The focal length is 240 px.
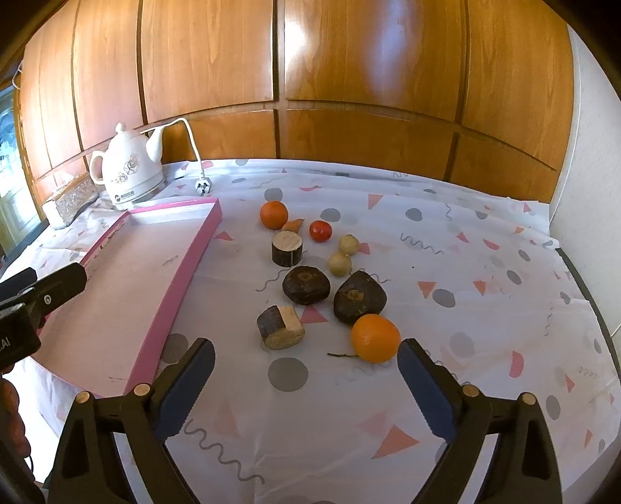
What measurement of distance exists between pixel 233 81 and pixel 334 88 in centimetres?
21.8

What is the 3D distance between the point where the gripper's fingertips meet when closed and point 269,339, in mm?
55

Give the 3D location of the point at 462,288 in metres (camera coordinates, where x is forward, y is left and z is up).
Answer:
(0.245, -0.192, -0.022)

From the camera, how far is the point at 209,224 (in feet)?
0.943

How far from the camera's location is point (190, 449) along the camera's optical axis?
117 millimetres

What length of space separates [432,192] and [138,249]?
539 millimetres

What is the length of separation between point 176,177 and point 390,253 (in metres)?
0.522

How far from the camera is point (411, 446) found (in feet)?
0.399

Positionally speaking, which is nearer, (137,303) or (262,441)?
(262,441)

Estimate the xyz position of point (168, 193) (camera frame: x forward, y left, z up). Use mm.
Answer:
(439, 297, 168)

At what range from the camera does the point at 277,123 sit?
44.5 centimetres

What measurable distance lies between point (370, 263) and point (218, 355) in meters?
0.195

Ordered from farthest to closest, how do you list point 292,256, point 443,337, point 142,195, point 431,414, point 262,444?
point 142,195 > point 292,256 > point 443,337 > point 262,444 > point 431,414

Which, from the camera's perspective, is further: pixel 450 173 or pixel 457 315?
pixel 450 173

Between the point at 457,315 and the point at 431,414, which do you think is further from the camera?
the point at 457,315

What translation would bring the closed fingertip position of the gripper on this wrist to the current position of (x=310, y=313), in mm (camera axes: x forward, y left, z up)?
(90, -4, -3)

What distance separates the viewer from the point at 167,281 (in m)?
0.237

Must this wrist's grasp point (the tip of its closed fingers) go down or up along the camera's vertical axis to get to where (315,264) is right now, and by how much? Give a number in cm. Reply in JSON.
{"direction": "up", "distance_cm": 4.3}

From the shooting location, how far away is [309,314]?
0.219 meters

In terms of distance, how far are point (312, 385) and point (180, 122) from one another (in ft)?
2.026

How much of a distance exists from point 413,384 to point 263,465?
111 millimetres

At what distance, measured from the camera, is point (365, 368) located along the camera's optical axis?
176 millimetres

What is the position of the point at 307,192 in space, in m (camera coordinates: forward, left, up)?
(0.367, -0.004, 0.124)

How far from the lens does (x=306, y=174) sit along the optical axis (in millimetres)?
456

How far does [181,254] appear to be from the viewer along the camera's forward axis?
0.892 feet

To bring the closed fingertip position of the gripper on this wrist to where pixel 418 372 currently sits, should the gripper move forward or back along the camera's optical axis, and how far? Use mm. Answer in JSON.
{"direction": "back", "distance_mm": 45}

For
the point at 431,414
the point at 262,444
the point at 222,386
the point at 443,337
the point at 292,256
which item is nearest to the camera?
the point at 431,414
